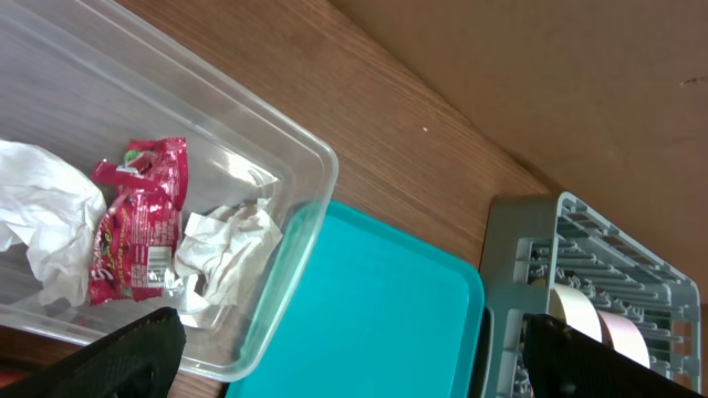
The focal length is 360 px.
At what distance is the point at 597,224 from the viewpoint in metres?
0.535

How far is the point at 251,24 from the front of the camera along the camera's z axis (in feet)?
1.251

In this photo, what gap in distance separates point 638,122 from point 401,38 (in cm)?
30.7

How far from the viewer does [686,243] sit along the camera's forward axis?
64.0 centimetres

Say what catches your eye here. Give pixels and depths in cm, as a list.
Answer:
- red wrapper (131,231): 27.8 cm

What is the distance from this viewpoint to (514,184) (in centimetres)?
58.7

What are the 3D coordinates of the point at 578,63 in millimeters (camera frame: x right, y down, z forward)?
(244, -150, 389)

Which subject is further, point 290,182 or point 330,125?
point 330,125

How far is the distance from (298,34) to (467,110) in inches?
10.38

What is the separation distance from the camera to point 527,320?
1.448ft

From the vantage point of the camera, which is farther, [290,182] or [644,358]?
[644,358]

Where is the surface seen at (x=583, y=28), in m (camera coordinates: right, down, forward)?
(0.226, -0.171, 0.352)

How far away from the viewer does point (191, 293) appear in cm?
29.3

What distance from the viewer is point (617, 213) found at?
0.629 m

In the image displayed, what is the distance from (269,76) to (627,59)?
1.220ft

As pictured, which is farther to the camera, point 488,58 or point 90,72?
point 488,58

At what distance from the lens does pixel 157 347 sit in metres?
0.083

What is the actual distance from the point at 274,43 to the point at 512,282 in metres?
0.416
